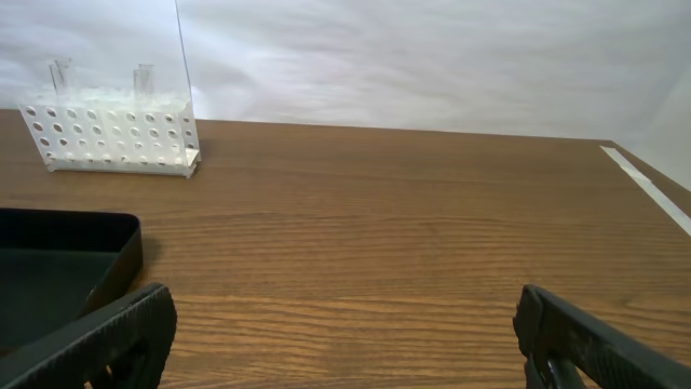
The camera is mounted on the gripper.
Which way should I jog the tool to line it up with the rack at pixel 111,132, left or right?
left

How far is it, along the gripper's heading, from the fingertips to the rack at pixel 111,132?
about 13.1in

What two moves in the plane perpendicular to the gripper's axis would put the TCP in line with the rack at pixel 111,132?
left by 11.3in, then down by 2.3in

